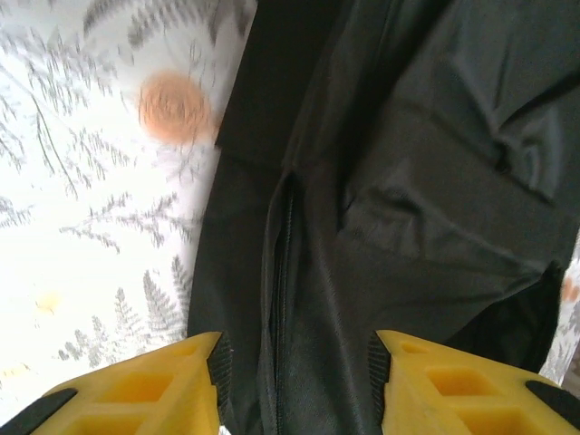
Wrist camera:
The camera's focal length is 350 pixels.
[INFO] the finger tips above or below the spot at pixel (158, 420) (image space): Above.
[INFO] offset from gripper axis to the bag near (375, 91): Right: 4 centimetres, up: 5 centimetres.
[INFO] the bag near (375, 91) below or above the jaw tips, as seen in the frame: Above.
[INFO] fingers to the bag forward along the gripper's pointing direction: 13 centimetres.
